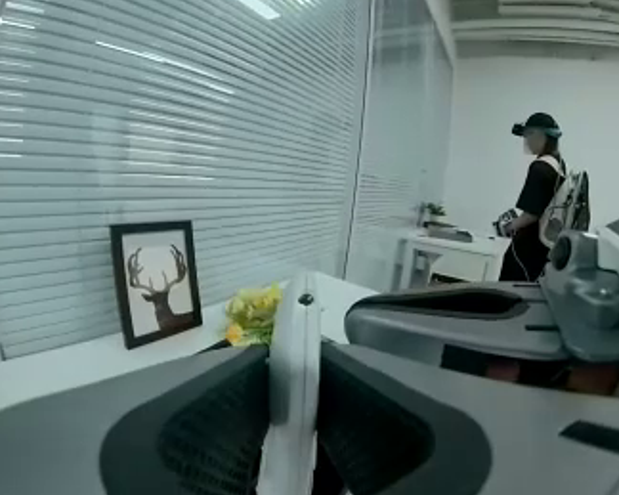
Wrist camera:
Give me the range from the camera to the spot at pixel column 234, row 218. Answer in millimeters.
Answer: approx. 647 millimeters
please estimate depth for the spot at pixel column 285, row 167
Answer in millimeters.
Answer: approx. 750 millimeters
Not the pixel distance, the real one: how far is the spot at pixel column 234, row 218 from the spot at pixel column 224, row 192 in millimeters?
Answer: approx. 71 millimeters
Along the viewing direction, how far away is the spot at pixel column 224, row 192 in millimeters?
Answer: approx. 605 millimeters
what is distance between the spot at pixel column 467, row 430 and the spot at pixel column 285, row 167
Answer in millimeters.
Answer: approx. 746 millimeters
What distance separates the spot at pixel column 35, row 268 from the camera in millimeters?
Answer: approx. 329 millimeters
